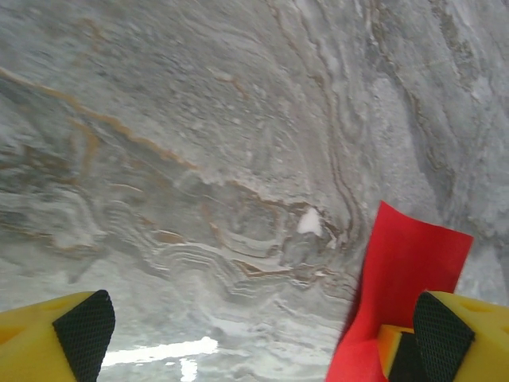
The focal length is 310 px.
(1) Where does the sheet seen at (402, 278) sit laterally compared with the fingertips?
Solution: Right 12.3 cm
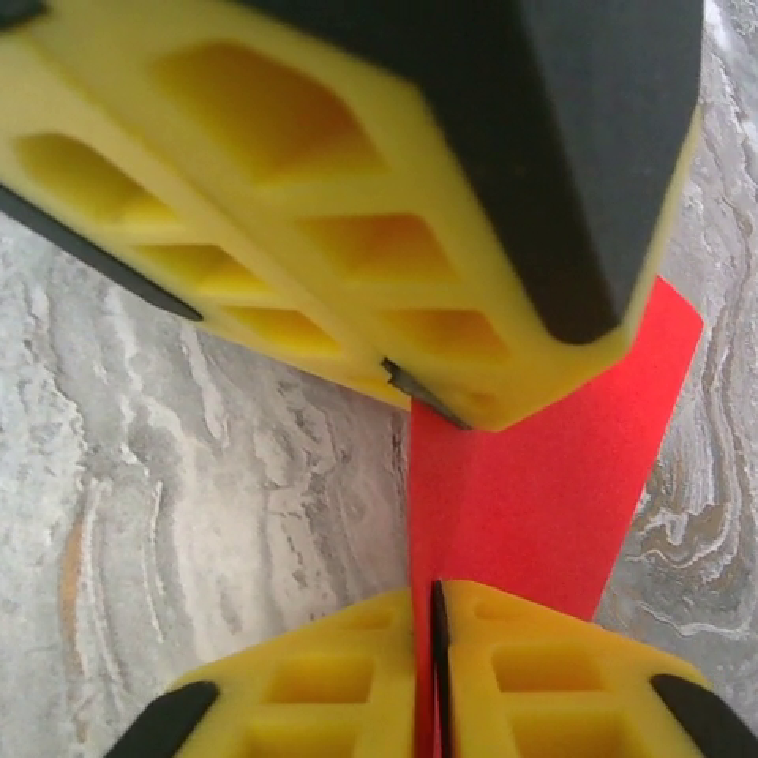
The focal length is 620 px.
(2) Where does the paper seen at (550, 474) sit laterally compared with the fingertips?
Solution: Right 2.4 cm
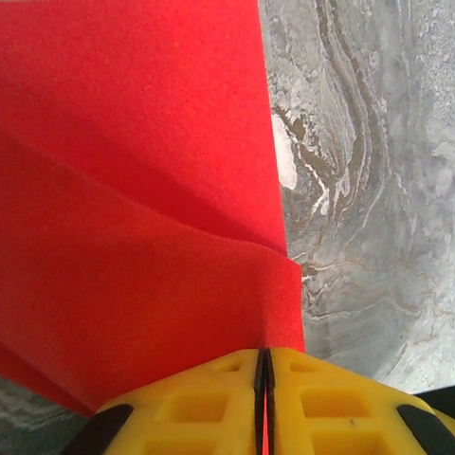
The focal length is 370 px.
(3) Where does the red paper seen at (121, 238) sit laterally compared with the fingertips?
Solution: Left 2.5 cm
